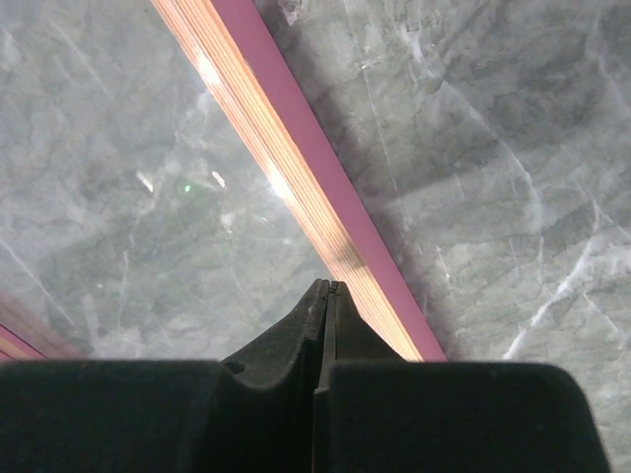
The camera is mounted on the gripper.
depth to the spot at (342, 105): 13.8 centimeters
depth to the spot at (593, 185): 13.1 centimeters
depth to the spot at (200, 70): 12.6 centimeters
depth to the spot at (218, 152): 16.5 centimeters
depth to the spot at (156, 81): 15.1 centimeters
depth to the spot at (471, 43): 11.4 centimeters
